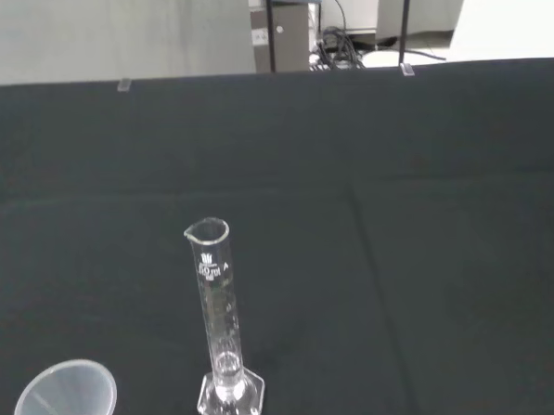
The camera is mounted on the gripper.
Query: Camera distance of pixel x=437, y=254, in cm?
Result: It's 64.1 cm away.
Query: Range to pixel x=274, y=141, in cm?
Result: It's about 83.5 cm away.
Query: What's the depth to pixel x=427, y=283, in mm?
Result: Approximately 607 mm.
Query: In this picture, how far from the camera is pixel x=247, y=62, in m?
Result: About 2.044 m.
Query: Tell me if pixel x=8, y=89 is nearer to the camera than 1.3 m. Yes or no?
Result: Yes.
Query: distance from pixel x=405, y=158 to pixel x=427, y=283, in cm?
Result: Estimated: 23.9 cm.
